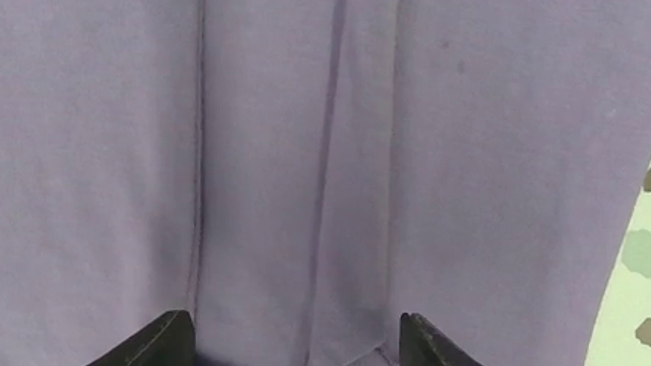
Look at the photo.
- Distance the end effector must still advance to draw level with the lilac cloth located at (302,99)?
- 5.2 centimeters
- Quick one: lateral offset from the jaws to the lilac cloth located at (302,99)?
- right 0.2 centimeters
